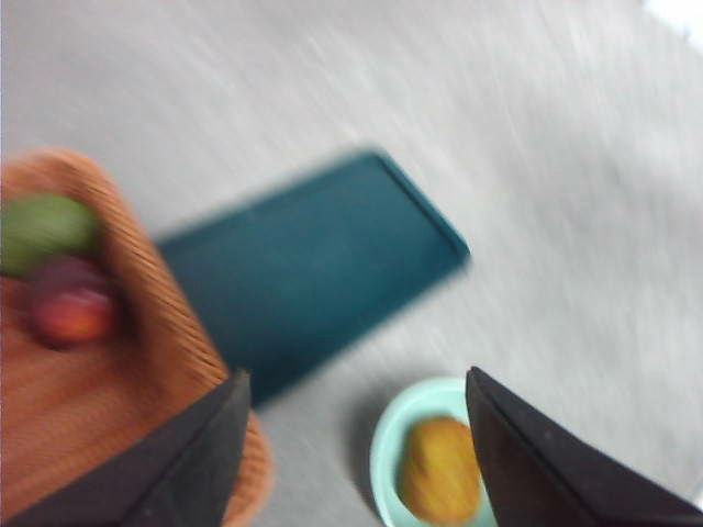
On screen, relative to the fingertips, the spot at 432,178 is higher.
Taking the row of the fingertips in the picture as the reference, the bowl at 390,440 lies below it.
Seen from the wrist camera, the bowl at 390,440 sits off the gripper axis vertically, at 17.6 centimetres down.
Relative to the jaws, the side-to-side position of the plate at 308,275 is 4.6 centimetres left.
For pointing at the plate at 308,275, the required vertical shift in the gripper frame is down.
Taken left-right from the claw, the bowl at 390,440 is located 2.1 centimetres right.
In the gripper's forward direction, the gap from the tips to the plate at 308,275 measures 29.4 centimetres.
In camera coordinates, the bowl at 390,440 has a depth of 36.2 centimetres.
